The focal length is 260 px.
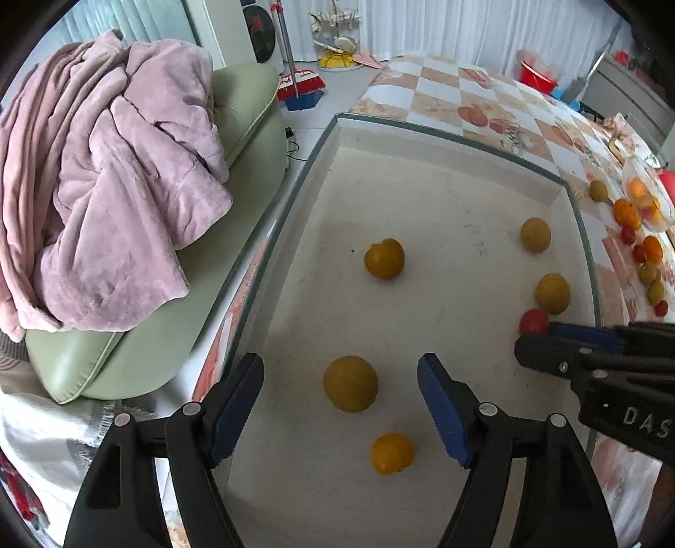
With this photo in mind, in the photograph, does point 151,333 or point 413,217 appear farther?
point 151,333

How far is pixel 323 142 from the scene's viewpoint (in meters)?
0.161

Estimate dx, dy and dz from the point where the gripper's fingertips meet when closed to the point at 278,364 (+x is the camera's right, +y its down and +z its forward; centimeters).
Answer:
(-3.4, 0.7, 0.5)

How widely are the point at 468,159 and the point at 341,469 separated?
0.231 meters

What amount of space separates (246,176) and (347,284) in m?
0.573

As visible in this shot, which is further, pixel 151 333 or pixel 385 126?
pixel 151 333

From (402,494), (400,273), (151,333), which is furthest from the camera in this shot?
(151,333)

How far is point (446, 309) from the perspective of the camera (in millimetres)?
142

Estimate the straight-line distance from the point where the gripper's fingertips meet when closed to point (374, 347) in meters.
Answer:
0.020

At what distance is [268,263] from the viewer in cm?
12.7

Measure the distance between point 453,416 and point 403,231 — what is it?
120 mm

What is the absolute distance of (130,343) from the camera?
37.9cm

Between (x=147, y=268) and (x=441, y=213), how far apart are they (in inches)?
15.78

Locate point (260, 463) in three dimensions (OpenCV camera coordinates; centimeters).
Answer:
(-4.4, 9.6, 11.4)

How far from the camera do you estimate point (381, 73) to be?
287 millimetres

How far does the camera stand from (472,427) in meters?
0.066

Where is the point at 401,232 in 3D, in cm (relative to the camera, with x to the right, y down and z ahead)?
(4.0, -3.6, 16.3)

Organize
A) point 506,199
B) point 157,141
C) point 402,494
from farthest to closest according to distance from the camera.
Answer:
point 157,141, point 506,199, point 402,494

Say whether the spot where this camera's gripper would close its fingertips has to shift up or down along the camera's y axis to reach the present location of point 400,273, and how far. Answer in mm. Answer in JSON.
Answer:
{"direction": "up", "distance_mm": 43}

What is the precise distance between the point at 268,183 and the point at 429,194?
62.6cm

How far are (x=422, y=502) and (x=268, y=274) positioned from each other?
0.151 meters

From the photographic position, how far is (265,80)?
0.497 metres

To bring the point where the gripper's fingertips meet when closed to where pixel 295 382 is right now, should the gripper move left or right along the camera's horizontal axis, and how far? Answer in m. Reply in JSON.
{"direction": "left", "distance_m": 0.023}

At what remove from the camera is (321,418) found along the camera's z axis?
123 mm

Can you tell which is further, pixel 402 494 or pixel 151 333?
pixel 151 333

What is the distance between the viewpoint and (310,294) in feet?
0.493

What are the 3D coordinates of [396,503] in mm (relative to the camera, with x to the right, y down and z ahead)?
(30, 116, 102)
